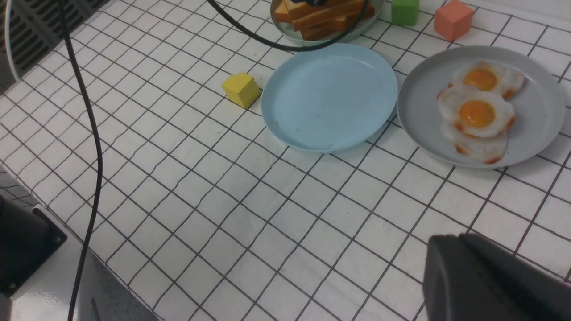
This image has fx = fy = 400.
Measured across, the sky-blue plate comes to 0.185 m.
